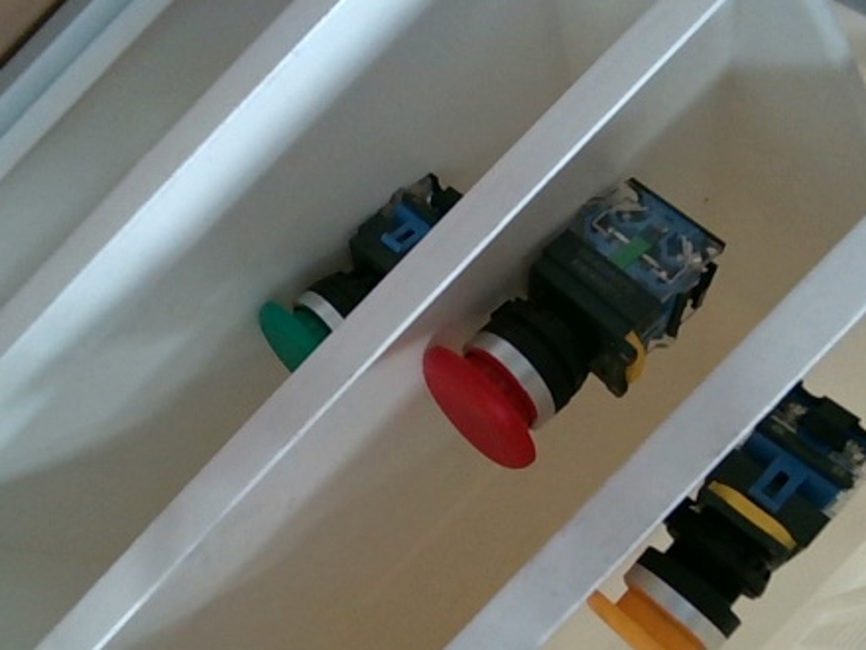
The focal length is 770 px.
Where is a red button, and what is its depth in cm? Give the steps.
Location: (481, 402)
Edges: (429, 348), (534, 454)
Size in the image = √((534 − 429)² + (454 − 348)²) = 149 px
Real size ≈ 3.9 cm
Distance from the camera = focal length × real size ÷ size in the image = 770 × 3.9 ÷ 149 = 20.2 cm
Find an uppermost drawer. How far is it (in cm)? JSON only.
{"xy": [723, 430], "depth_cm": 14.7}
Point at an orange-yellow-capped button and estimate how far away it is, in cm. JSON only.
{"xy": [646, 627], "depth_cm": 18.5}
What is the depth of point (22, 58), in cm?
22.4
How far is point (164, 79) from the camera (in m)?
0.233
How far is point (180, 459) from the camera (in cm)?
26.6
